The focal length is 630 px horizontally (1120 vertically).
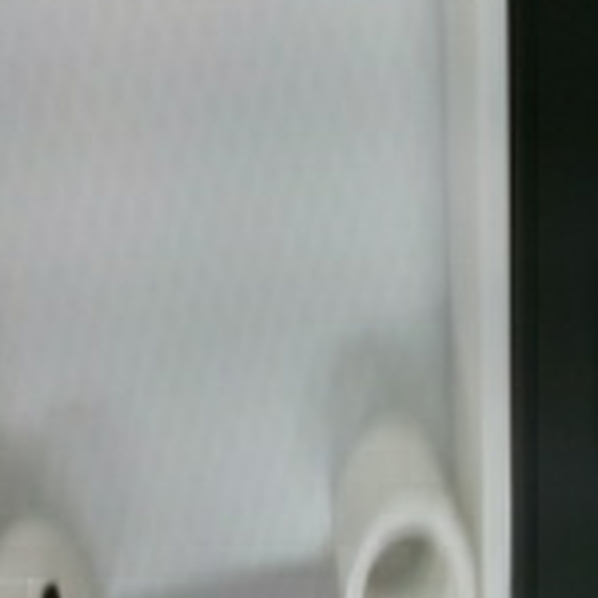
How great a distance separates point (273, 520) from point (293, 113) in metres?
0.07

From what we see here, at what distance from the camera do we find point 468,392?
0.17m

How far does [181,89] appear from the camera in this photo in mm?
162

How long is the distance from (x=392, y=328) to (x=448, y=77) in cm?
4.1

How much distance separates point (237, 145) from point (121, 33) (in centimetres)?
3.3

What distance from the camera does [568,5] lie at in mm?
168

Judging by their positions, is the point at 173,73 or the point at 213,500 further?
the point at 213,500

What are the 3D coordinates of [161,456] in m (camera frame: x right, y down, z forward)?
(-0.039, 0.025, 0.178)

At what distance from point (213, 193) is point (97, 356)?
4.1cm

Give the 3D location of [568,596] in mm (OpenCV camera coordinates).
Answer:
(85, 53, 199)

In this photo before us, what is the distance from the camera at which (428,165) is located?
17.1 cm

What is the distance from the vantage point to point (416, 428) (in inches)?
7.19

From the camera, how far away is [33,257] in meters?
0.17

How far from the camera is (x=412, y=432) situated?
180 millimetres

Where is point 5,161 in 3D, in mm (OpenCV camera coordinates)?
(-75, -20, 161)

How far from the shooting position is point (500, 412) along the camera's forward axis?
6.50 inches

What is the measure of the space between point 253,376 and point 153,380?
0.091 feet

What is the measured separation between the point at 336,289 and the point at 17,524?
0.10 meters

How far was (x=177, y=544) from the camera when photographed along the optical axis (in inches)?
7.19

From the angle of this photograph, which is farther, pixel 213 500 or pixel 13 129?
pixel 213 500
